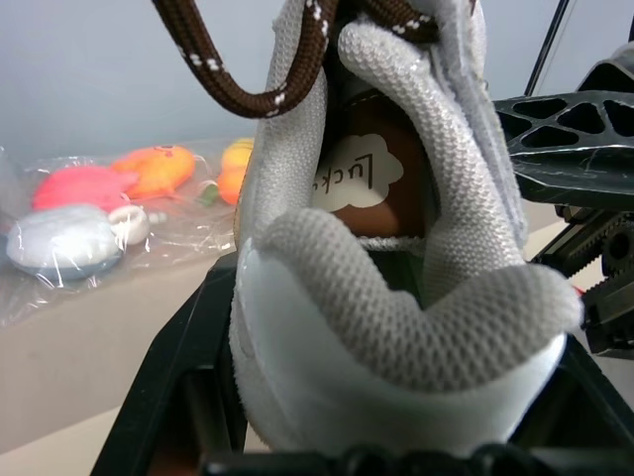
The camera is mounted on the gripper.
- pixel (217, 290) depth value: 75 mm
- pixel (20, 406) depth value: 234 mm
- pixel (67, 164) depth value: 424 mm
